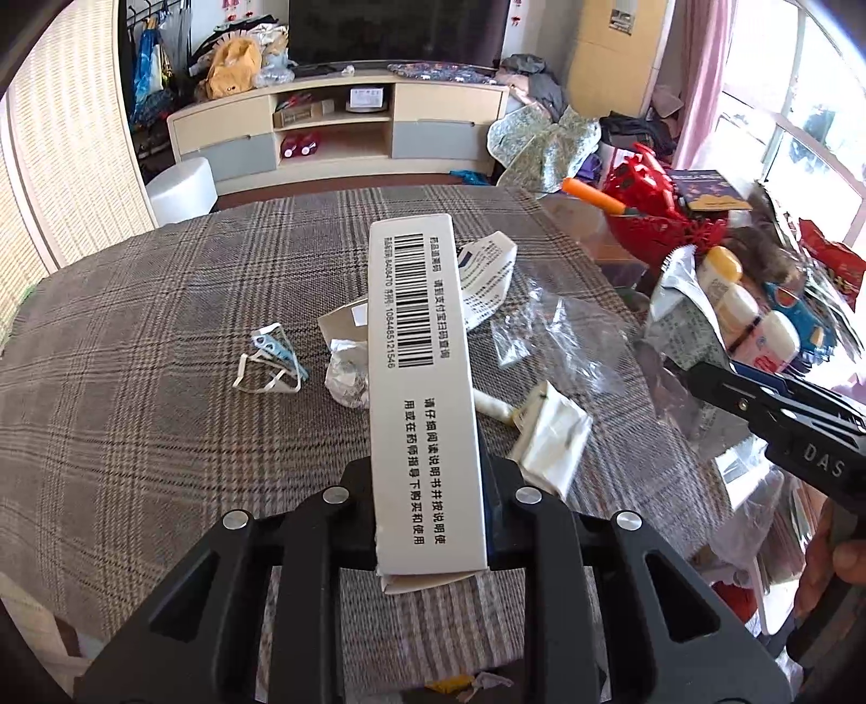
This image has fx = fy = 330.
Please work out how wide the long white medicine box is.

About 2.4 centimetres.

Estimate the distance between the camera and the white stool.

About 81.9 centimetres.

From the face mask near column 271, row 363, how far is the plaid tablecloth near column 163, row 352?

About 12.3 centimetres.

Tell which is farther away: the white wrapper or the TV cabinet.

The TV cabinet.

